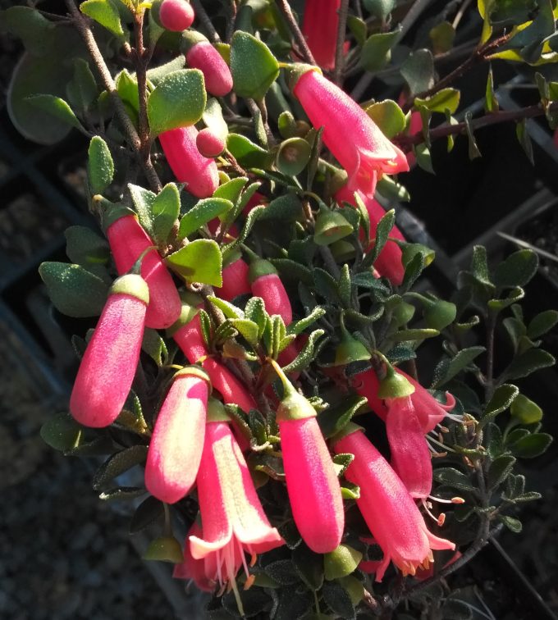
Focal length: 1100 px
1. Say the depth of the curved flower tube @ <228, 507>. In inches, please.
7.1 in
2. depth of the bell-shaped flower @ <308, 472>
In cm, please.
17.7 cm
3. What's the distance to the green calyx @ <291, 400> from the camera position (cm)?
18.5 cm
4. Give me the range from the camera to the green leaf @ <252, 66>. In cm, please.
21.0 cm
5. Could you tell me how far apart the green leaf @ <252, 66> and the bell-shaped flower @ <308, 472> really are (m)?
0.080 m
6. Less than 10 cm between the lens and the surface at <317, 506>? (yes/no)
No
